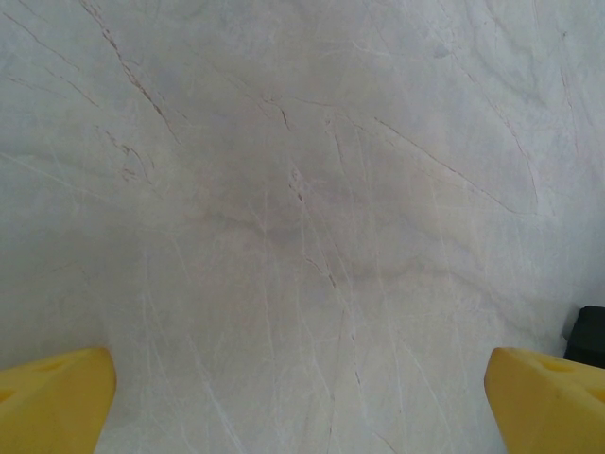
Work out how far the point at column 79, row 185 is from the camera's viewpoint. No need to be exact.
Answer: Roughly 10 centimetres from the viewpoint.
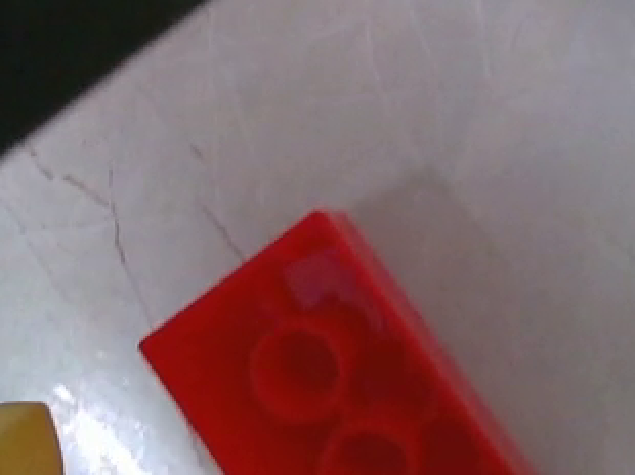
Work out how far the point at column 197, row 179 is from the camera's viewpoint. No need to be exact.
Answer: Roughly 14 centimetres from the viewpoint.
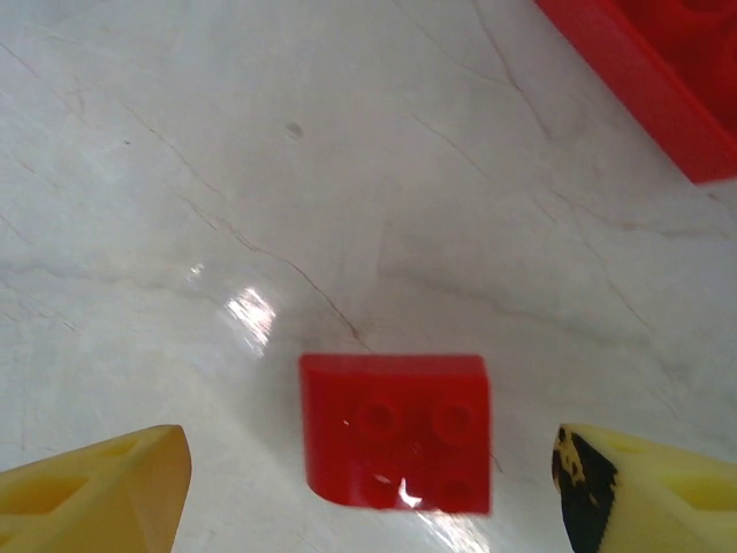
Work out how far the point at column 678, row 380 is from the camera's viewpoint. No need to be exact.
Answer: Roughly 11 centimetres from the viewpoint.
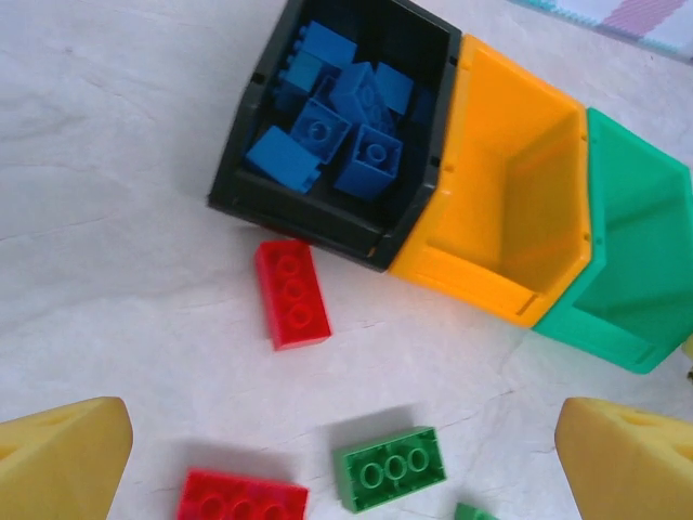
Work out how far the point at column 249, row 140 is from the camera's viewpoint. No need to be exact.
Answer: Roughly 25 centimetres from the viewpoint.
